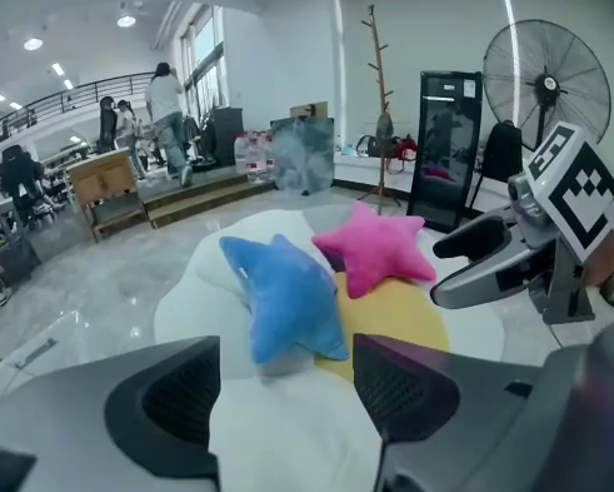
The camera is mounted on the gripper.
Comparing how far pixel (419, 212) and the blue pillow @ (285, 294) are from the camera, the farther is pixel (419, 212).
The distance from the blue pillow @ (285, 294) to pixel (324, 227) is 0.47 m.
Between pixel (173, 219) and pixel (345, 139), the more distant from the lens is pixel (345, 139).
